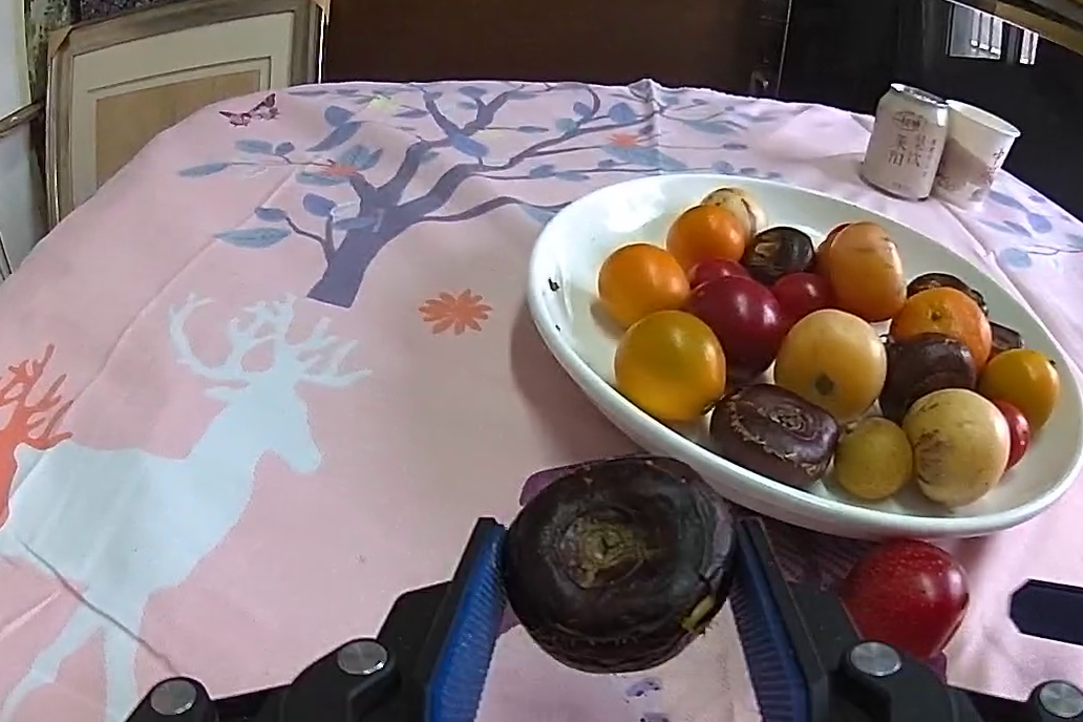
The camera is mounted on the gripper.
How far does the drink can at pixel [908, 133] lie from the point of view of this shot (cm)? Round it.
Approx. 47 cm.
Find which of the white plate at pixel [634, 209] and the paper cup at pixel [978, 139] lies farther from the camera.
The paper cup.
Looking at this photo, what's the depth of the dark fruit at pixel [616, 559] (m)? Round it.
Approx. 0.11 m.
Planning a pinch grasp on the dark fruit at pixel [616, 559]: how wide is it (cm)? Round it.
Approx. 4 cm.
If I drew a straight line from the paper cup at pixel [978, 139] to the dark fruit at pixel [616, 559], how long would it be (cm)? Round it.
Approx. 53 cm.
